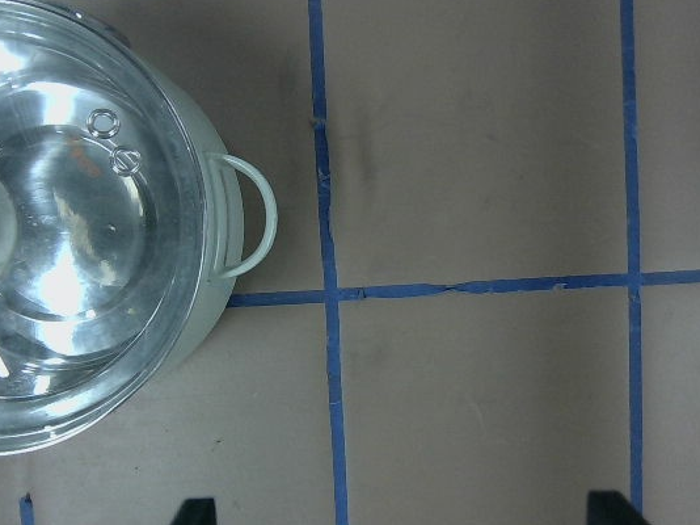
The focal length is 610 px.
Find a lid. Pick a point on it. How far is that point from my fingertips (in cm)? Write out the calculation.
Where the fingertips would meet: at (398, 511), depth: about 16.0 cm
Lid: at (68, 196), depth: about 39.9 cm
Ahead = object depth - fingertip depth = 39.9 - 16.0 = 23.9 cm
Right of the fingertips: about -20.2 cm
Down from the fingertips: about -11.8 cm
Total distance = sqrt(ahead^2 + right^2 + down^2) = sqrt(23.9^2 + (-20.2)^2 + (-11.8)^2) = 33.4 cm
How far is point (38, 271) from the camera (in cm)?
40.5
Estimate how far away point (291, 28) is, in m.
0.45
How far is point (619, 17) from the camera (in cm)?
45.7
